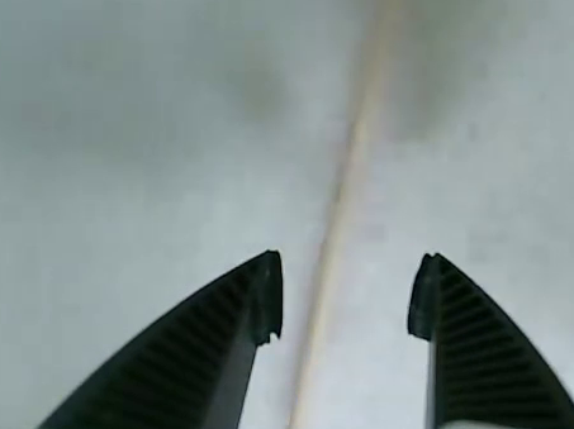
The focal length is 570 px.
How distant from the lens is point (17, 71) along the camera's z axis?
144mm

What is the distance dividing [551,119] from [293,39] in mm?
68

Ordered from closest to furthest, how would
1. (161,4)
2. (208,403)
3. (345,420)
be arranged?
1. (208,403)
2. (161,4)
3. (345,420)

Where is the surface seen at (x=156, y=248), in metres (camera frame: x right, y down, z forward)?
(-0.037, 0.010, 0.163)

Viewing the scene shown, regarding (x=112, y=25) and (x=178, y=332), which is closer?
(x=178, y=332)

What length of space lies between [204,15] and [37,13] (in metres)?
0.039

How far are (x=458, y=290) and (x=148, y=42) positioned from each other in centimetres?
9.2

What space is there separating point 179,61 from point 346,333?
91 mm

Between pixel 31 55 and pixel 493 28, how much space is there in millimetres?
111

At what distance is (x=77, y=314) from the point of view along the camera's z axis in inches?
6.86

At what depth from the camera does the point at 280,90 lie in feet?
0.467

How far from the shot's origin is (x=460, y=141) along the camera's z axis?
145mm

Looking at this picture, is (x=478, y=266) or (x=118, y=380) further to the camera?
(x=478, y=266)

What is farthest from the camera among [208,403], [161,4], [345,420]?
[345,420]

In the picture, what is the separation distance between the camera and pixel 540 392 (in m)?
0.087

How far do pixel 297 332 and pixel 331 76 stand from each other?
0.076 metres

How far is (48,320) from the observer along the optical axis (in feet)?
0.576

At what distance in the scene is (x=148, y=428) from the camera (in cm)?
8.6

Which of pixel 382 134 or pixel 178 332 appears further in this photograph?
pixel 382 134

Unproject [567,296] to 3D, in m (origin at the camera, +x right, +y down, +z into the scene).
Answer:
(0.080, 0.024, 0.161)

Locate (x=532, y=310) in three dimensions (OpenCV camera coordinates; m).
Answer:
(0.072, 0.028, 0.164)

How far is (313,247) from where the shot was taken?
16.0cm

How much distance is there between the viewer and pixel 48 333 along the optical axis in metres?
0.178
